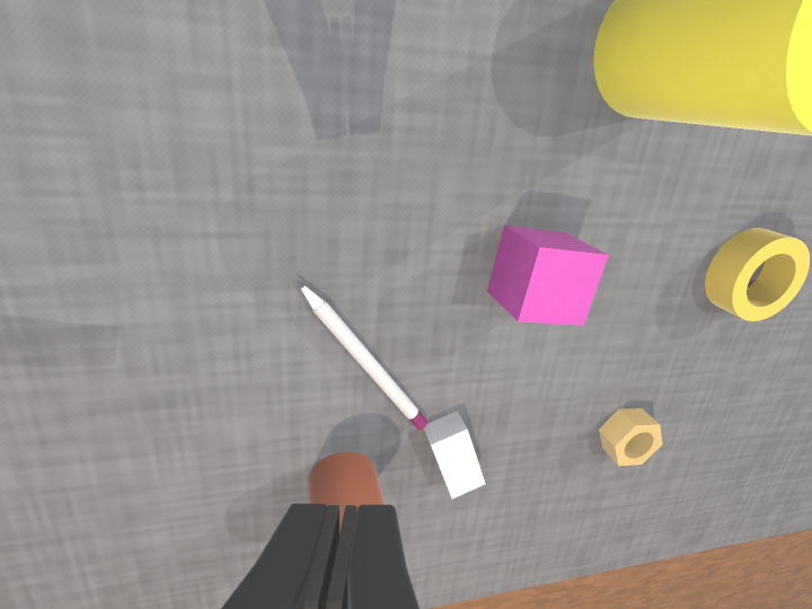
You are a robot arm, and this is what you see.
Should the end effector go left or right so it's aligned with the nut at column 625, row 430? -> Right
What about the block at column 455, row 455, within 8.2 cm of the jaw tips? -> No
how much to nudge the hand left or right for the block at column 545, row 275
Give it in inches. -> Right by 3.0 in
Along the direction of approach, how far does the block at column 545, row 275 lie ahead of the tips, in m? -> 0.117 m
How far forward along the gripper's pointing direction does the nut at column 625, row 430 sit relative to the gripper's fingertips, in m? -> 0.190 m
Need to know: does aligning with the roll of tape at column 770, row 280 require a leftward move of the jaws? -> No
